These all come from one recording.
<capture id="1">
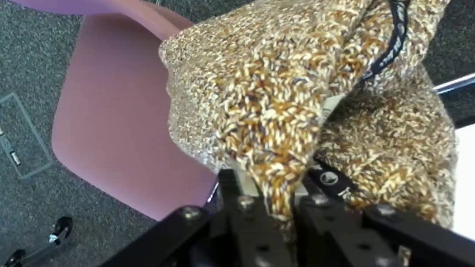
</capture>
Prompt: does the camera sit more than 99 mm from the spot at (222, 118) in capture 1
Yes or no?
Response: yes

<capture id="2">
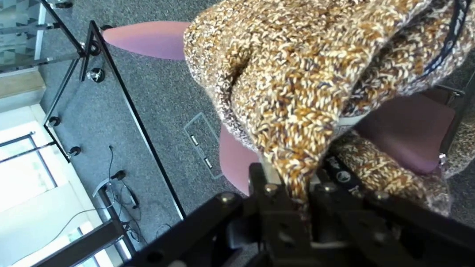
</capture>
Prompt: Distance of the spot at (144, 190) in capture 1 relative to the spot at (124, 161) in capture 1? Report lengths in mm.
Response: 80 mm

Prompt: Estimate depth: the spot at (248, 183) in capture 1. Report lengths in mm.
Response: 147 mm

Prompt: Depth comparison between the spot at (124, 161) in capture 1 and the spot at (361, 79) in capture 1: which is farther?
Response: the spot at (124, 161) in capture 1

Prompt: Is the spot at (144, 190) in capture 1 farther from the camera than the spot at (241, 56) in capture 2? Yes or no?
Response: yes

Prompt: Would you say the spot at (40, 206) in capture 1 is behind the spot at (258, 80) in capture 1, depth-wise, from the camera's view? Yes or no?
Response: yes

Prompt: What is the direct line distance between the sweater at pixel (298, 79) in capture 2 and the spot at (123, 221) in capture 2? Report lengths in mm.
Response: 3070 mm

